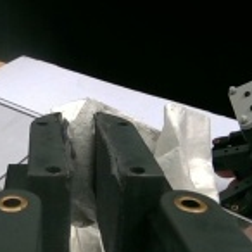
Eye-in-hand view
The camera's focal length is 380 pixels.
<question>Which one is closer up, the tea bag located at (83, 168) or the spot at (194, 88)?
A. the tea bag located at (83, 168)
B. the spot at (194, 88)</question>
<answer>A</answer>
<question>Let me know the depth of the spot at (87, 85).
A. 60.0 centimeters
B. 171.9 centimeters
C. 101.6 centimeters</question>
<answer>A</answer>
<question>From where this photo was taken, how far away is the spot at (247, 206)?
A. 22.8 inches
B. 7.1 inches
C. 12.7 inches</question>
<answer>C</answer>
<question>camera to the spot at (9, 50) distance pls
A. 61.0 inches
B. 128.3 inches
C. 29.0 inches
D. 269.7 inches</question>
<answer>A</answer>
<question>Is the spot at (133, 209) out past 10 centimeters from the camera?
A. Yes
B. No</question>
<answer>B</answer>
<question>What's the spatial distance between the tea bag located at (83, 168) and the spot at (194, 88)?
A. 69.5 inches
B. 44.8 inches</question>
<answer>B</answer>
